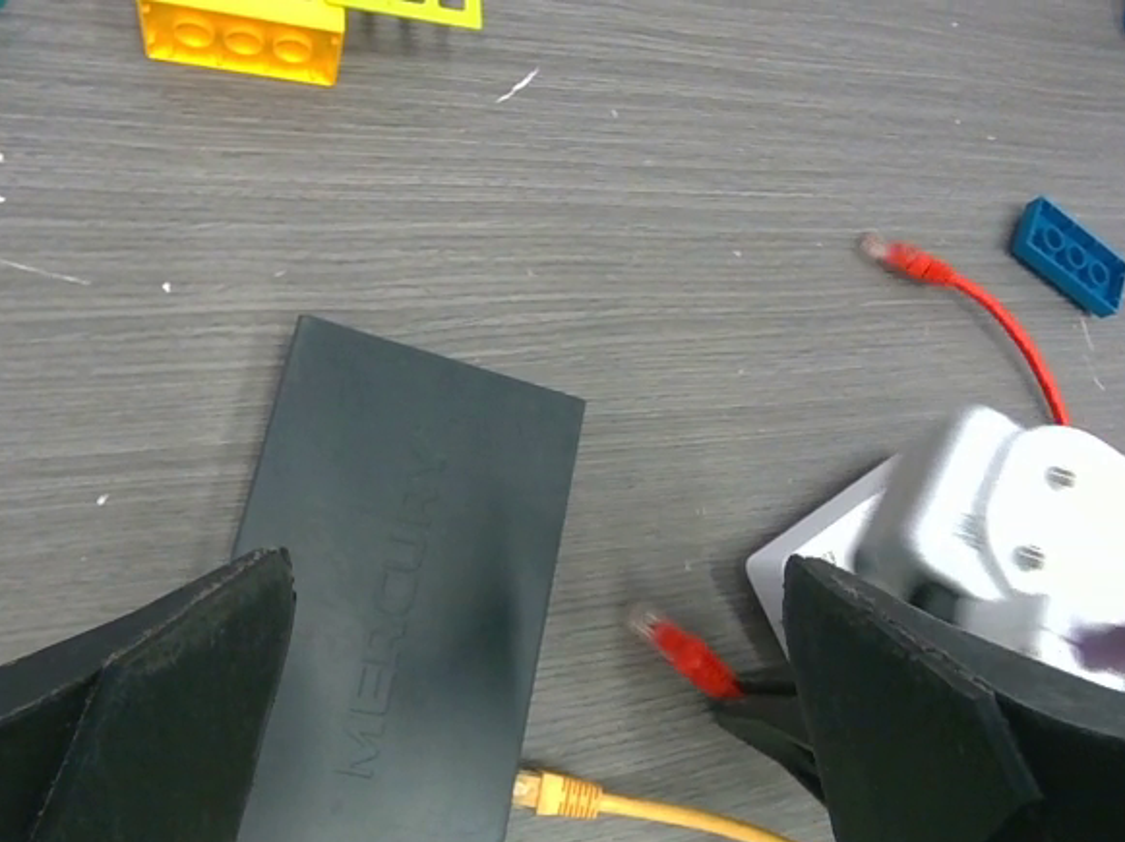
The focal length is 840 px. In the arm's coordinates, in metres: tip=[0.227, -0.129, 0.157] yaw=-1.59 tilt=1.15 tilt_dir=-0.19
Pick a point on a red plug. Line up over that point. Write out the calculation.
Red plug: at (684, 649)
Going straight down, the gripper lands at: (404, 614)
Offset right in the picture: about 0.101 m
Offset up in the picture: about -0.009 m
Picture right, in the arm's axes = (cos(yaw), sin(yaw)) = (cos(-1.59), sin(-1.59)) = (-0.019, -1.000)
Picture up, in the arm's axes = (-sin(yaw), cos(yaw)) = (1.000, -0.019)
Move = offset right * picture right + offset up * picture up = 0.101 * (-0.019, -1.000) + (-0.009) * (1.000, -0.019) = (-0.011, -0.101) m
Goal = tip + move = (0.227, -0.129) + (-0.011, -0.101) = (0.216, -0.230) m
Length of the move = sqrt((-0.011)^2 + (-0.101)^2) = 0.102 m
Lined up to begin with (within 0.02 m)? 0.102 >= 0.02, so no
